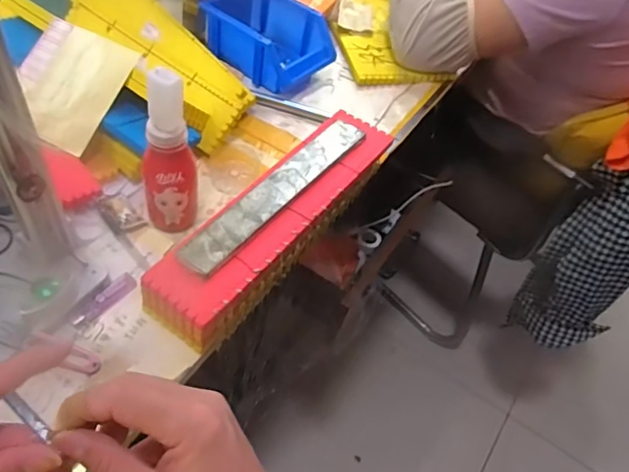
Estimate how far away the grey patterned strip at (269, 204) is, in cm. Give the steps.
Edge pixels: (187, 267), (356, 127)
Real size parallel to the image plane: about 23.7 cm
Size in pixels = sqrt((356 - 187)^2 + (267 - 127)^2) = 219 px
Focal length: about 510 px
Distance from the camera = focal length * real size / size in pixels = 510 * 23.7 / 219 = 55.2 cm
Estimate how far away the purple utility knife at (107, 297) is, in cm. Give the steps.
Edge pixels: (73, 327), (133, 276)
Real size parallel to the image plane: about 8.1 cm
Size in pixels = sqrt((133 - 73)^2 + (327 - 276)^2) = 79 px
Distance from the camera = focal length * real size / size in pixels = 510 * 8.1 / 79 = 52.3 cm
